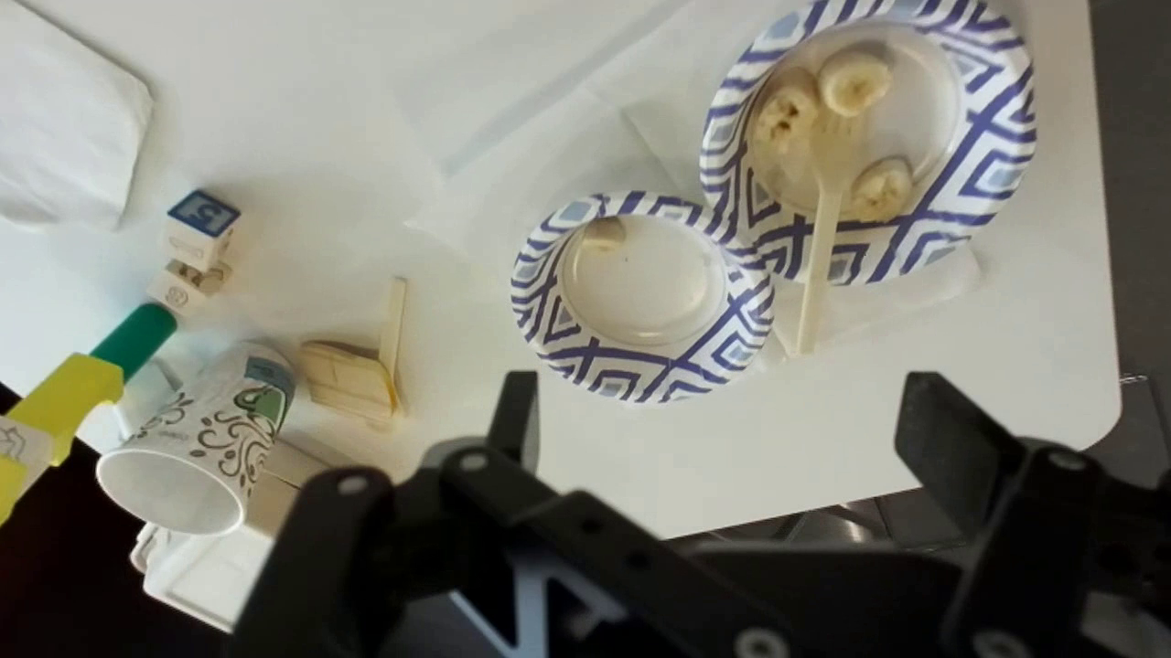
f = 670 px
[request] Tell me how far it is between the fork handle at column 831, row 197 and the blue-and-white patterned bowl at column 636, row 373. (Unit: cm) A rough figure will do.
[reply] approx. 16 cm
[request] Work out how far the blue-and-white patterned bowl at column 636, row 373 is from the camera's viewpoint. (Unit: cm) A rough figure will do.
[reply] approx. 43 cm
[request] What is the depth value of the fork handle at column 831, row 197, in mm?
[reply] approx. 340 mm
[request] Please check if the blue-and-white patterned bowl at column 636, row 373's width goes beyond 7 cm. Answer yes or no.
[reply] yes
